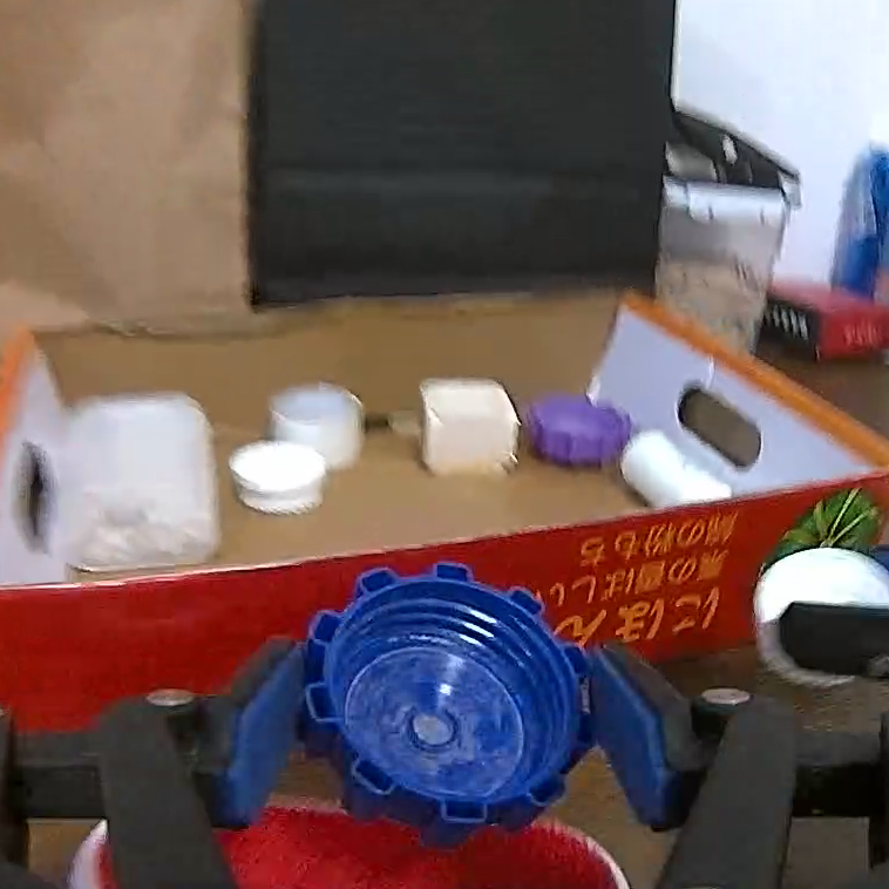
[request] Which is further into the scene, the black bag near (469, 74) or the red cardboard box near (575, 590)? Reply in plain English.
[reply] Looks like the black bag.
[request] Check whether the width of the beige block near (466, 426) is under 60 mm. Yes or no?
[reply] yes
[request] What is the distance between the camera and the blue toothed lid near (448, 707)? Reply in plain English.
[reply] About 149 mm from the camera.
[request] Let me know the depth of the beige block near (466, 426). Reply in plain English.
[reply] Its depth is about 416 mm.
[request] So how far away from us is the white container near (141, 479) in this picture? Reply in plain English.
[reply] About 336 mm from the camera.
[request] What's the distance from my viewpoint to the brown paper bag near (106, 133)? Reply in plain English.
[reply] Estimated at 483 mm.
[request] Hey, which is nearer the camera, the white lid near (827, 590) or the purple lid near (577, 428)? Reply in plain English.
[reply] The white lid is closer to the camera.
